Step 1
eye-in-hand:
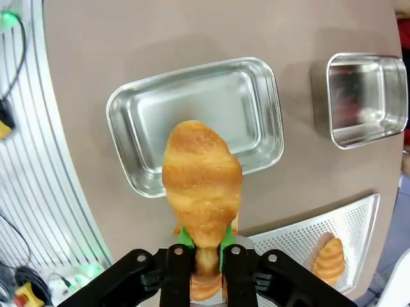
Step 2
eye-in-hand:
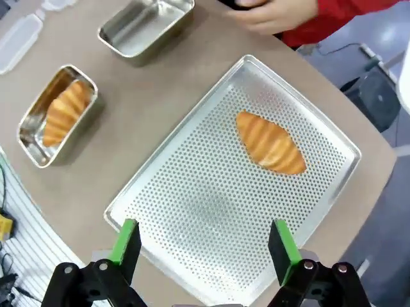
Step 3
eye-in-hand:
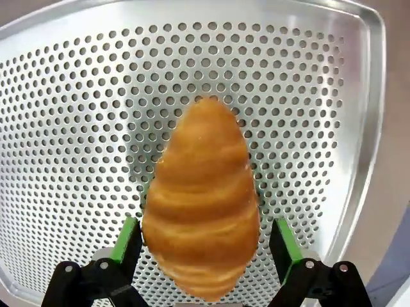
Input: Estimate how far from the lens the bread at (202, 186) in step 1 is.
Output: 11.0 centimeters.
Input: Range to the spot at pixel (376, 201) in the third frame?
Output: 16.1 centimeters.
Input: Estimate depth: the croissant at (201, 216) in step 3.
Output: 10.9 centimeters.
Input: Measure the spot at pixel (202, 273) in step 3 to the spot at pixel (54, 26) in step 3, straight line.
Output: 17.2 centimeters.
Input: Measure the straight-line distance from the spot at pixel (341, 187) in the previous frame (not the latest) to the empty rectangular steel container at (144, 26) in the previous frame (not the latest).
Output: 52.0 centimeters.
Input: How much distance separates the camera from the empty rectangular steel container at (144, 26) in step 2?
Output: 43.4 centimeters.
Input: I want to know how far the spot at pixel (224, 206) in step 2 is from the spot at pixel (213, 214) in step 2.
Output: 2.4 centimeters.
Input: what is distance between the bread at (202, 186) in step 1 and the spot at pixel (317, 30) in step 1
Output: 30.8 centimeters.
